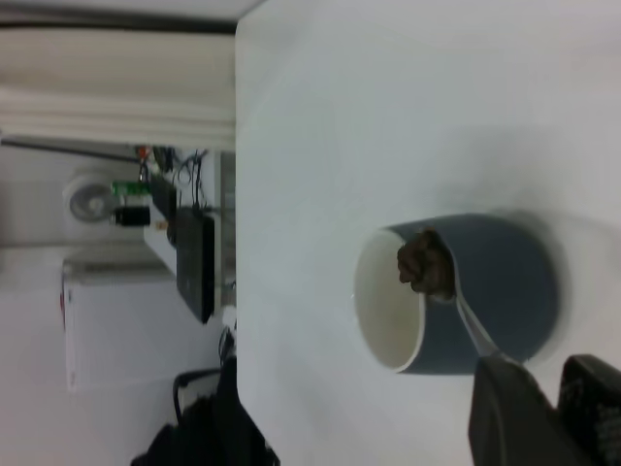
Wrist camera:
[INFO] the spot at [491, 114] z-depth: 0.361 m
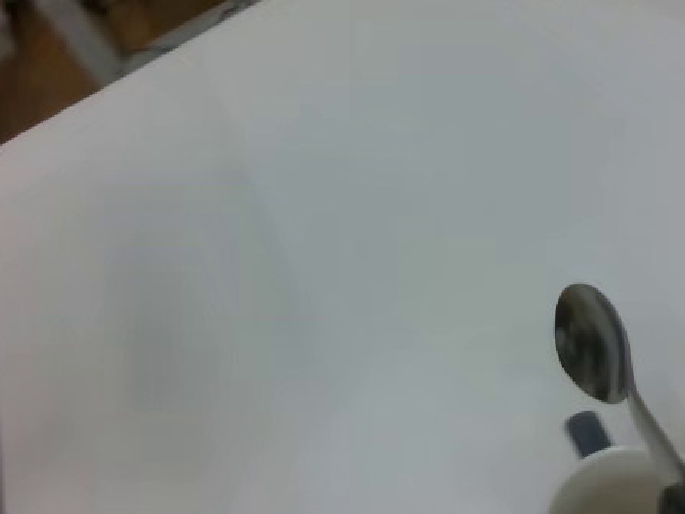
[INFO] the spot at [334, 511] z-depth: 0.491 m
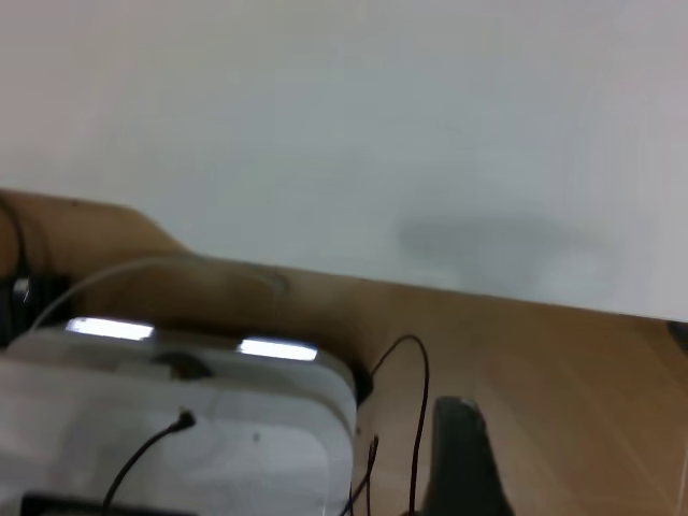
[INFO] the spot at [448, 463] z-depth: 0.097 m
